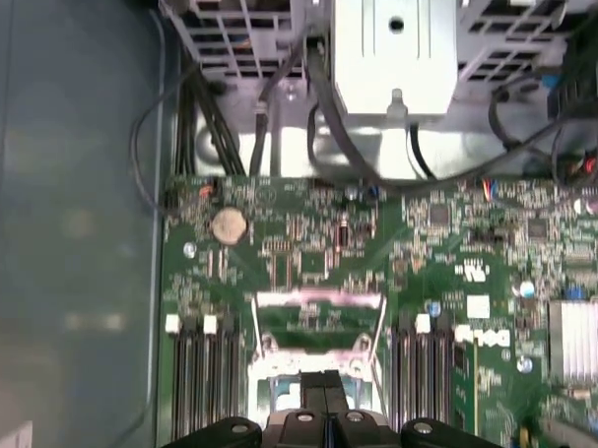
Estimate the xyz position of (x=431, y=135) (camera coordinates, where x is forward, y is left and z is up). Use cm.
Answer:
(24.7, -8.4, 5.6)

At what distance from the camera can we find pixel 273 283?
22.8 centimetres

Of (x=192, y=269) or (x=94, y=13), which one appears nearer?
(x=94, y=13)

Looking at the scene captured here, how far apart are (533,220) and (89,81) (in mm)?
241

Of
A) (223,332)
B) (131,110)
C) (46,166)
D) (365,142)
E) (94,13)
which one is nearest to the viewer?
(46,166)

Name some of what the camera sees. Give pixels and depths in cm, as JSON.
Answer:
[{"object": "silver bracket", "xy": [394, 47], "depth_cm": 15.3}]

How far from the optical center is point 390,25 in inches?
6.14

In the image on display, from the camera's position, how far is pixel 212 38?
0.20 metres

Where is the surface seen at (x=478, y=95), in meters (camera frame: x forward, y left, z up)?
(0.250, -0.115, 0.083)

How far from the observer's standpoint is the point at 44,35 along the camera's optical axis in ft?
0.43

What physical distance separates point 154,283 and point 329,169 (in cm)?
12.4

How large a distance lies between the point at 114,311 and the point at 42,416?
55 millimetres

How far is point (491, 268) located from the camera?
0.23 m

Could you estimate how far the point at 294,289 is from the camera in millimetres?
225

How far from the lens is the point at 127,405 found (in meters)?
0.19

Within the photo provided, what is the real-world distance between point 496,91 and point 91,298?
259 millimetres

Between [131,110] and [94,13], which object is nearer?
[94,13]

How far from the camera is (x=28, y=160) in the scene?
124 mm
